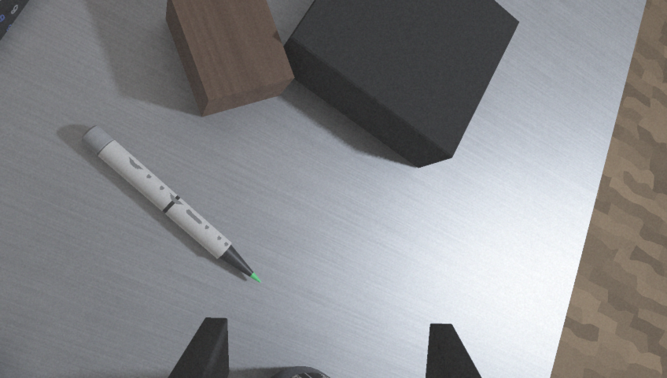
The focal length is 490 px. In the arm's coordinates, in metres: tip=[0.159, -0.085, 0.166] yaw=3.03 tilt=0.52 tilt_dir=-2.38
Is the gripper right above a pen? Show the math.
Pen: at (163, 198)
Spot straight below the gripper: (256, 309)
Gap right in the picture ≈ -0.048 m
Gap up in the picture ≈ 0.053 m
Picture right, in the arm's axes = (cos(yaw), sin(yaw)) = (cos(3.03), sin(3.03)) = (-0.994, 0.111)
Picture up, in the arm's axes = (-sin(yaw), cos(yaw)) = (-0.111, -0.994)
Move = gap right × picture right + gap up × picture up = -0.048 × (-0.994, 0.111) + 0.053 × (-0.111, -0.994) = (0.042, -0.058) m
Target = tip + move = (0.159, -0.085) + (0.042, -0.058) = (0.201, -0.143) m
Distance to move = √(0.042² + (-0.058)²) = 0.072 m
Lined up (within 0.02 m)? 0.072 ≥ 0.02, so no
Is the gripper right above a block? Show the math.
Block: at (229, 52)
Spot straight below the gripper: (256, 309)
Gap right in the picture ≈ -0.026 m
Gap up in the picture ≈ 0.120 m
Picture right, in the arm's axes = (cos(yaw), sin(yaw)) = (cos(3.03), sin(3.03)) = (-0.994, 0.111)
Picture up, in the arm's axes = (-sin(yaw), cos(yaw)) = (-0.111, -0.994)
Move = gap right × picture right + gap up × picture up = -0.026 × (-0.994, 0.111) + 0.120 × (-0.111, -0.994) = (0.013, -0.122) m
Target = tip + move = (0.159, -0.085) + (0.013, -0.122) = (0.172, -0.207) m
Distance to move = √(0.013² + (-0.122)²) = 0.123 m
Lined up (within 0.02 m)? 0.123 ≥ 0.02, so no
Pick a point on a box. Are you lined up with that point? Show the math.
Box: at (403, 66)
Spot straight below the gripper: (256, 309)
Gap right in the picture ≈ 0.061 m
Gap up in the picture ≈ 0.126 m
Picture right, in the arm's axes = (cos(yaw), sin(yaw)) = (cos(3.03), sin(3.03)) = (-0.994, 0.111)
Picture up, in the arm's axes = (-sin(yaw), cos(yaw)) = (-0.111, -0.994)
Move = gap right × picture right + gap up × picture up = 0.061 × (-0.994, 0.111) + 0.126 × (-0.111, -0.994) = (-0.075, -0.118) m
Target = tip + move = (0.159, -0.085) + (-0.075, -0.118) = (0.084, -0.203) m
Distance to move = √((-0.075)² + (-0.118)²) = 0.140 m
Lined up (within 0.02 m)? 0.140 ≥ 0.02, so no
